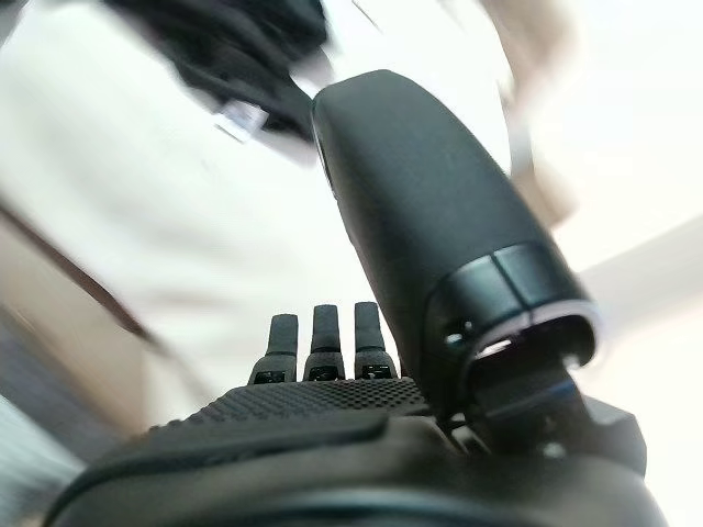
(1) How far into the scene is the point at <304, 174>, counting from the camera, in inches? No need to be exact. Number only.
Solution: 20
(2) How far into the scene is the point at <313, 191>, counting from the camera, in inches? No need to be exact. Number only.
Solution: 20
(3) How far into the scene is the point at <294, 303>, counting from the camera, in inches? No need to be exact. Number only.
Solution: 19
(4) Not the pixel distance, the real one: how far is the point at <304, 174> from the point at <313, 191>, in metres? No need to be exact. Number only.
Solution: 0.03
